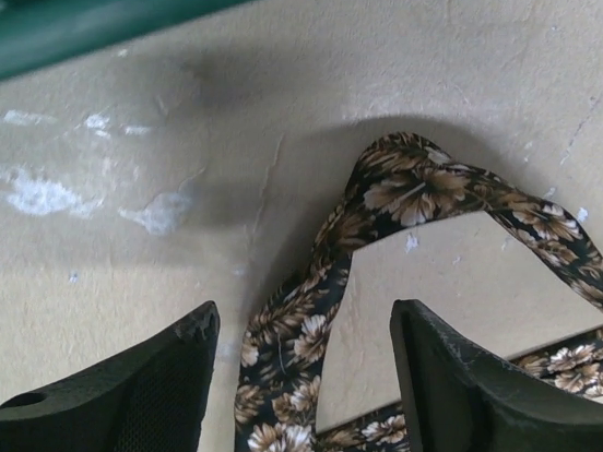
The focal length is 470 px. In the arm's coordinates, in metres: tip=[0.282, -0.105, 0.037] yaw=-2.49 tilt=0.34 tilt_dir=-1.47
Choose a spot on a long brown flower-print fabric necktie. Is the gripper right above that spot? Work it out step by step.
Long brown flower-print fabric necktie: pixel (411, 189)
Going straight down, the gripper lands at: (308, 284)
Gap right in the picture ~ 0.033 m
Gap up in the picture ~ 0.034 m
Picture right, in the arm's axes = (cos(yaw), sin(yaw)) = (cos(-2.49), sin(-2.49)) = (-0.795, -0.606)
Picture up, in the arm's axes = (-sin(yaw), cos(yaw)) = (0.606, -0.795)
Move = gap right * picture right + gap up * picture up = 0.033 * (-0.795, -0.606) + 0.034 * (0.606, -0.795) = (-0.006, -0.047) m
Goal = tip + move = (0.282, -0.105) + (-0.006, -0.047) = (0.276, -0.152) m
Length of the move = sqrt((-0.006)**2 + (-0.047)**2) = 0.047 m
Lined up (within 0.02 m)? 0.047 >= 0.02, so no
